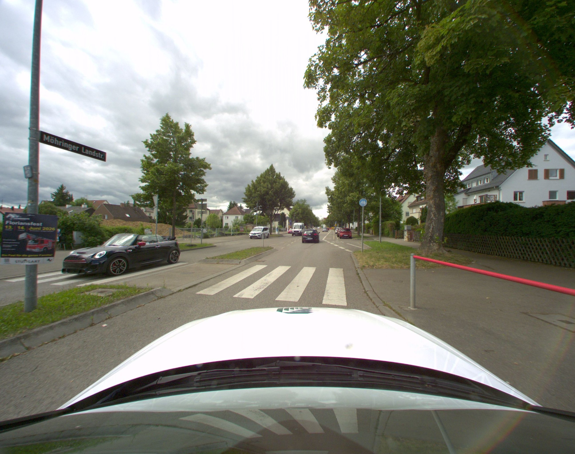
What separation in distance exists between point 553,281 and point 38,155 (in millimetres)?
10940

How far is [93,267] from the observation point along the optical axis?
22.7 ft

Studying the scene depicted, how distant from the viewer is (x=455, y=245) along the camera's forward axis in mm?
12872

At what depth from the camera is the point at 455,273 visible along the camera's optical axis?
250 inches

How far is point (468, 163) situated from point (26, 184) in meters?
19.4

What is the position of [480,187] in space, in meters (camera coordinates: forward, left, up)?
(30.56, -26.85, 5.32)

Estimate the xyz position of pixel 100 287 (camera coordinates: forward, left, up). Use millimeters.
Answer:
(5125, 4557, -1453)

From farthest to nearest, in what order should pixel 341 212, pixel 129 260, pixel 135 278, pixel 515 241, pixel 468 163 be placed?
pixel 341 212 > pixel 468 163 > pixel 515 241 > pixel 129 260 > pixel 135 278

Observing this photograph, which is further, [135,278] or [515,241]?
[515,241]

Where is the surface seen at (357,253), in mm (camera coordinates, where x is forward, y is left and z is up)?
(11102, -3429, -1430)

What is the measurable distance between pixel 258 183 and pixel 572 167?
41.8 m

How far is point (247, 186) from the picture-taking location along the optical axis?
129 ft

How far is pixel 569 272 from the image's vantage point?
592 cm

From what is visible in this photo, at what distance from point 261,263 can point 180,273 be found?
10.4ft

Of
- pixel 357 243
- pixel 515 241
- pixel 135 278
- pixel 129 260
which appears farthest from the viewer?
pixel 357 243

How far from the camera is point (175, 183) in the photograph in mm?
16343

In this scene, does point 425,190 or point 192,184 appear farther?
point 192,184

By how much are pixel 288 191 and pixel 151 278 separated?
34276mm

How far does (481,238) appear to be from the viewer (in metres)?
10.5

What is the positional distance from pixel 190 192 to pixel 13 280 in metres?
11.6

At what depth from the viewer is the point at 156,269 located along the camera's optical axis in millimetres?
8205

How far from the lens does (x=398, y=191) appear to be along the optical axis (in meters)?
15.6

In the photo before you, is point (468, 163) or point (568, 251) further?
point (468, 163)
